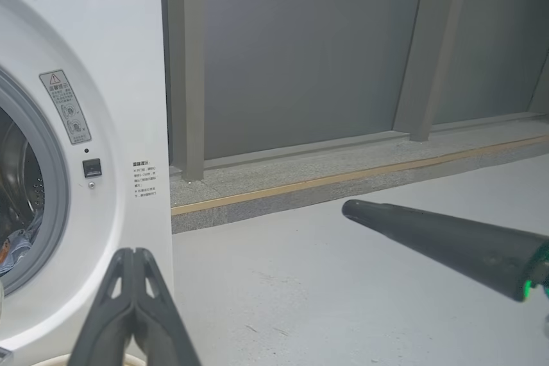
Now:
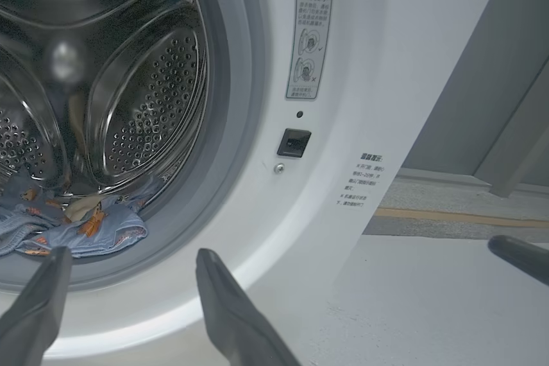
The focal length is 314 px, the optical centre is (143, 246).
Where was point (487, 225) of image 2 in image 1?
[408, 170]
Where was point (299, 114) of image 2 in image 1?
[86, 150]
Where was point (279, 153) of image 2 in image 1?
[86, 176]
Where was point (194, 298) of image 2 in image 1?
[82, 287]
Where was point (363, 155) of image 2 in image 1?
[134, 164]
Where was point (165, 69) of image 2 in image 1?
hidden
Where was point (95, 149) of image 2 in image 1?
[21, 200]
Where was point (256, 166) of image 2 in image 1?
[76, 188]
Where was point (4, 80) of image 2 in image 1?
out of view
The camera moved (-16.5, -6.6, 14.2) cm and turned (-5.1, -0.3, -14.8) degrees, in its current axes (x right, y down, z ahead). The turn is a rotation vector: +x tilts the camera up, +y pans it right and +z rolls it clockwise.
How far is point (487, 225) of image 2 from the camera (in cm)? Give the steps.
Match in image 1: (408, 170)
Lens distortion: too large to triangulate
Depth by eye ≈ 128.9 cm
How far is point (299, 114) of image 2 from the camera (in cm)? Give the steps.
Match in image 1: (86, 150)
Lens distortion: small
With the camera's turn undone = (86, 150) rotated by (5.1, 0.3, 14.8) degrees = (117, 107)
Disparity in x = 117 - 299 = -182 px
Pixels from centre = 117 - 143 = -26 px
Depth = (focal length · move right - pixels from centre · move ahead) / disparity = (314 · (-16.5) - (-26) · 14.2) / (-182) = (-5181 - (-369.2)) / (-182) = -4811.8 / (-182) = 26.4 cm
